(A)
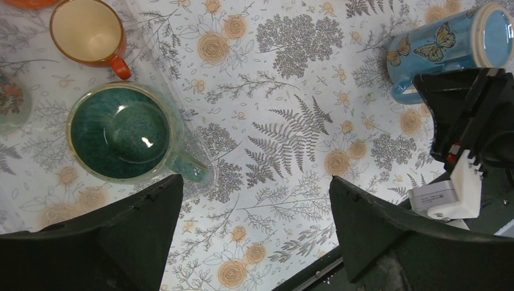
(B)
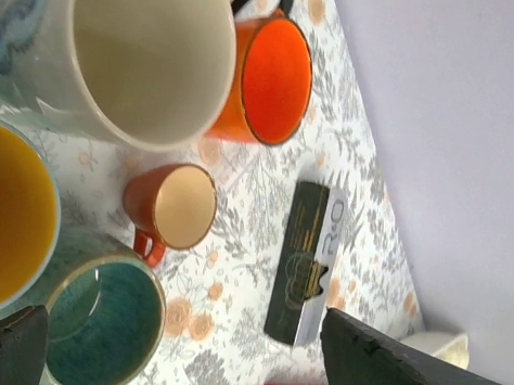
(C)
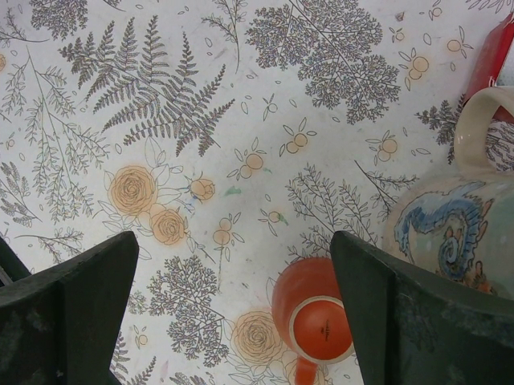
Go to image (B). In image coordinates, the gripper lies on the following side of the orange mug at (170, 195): right.
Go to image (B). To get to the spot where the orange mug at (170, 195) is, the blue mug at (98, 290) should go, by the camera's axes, 5.7 cm right, 7.0 cm up and 2.6 cm back.
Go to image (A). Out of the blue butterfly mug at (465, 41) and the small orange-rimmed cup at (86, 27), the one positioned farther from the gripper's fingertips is the blue butterfly mug.
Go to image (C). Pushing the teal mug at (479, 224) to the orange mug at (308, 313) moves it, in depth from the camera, farther
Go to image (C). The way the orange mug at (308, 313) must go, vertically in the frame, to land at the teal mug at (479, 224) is up.
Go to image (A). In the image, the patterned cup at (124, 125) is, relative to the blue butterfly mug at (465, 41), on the left.
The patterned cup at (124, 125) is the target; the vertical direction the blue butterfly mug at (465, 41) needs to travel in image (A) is down.
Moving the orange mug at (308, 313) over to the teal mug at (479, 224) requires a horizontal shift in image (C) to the right.
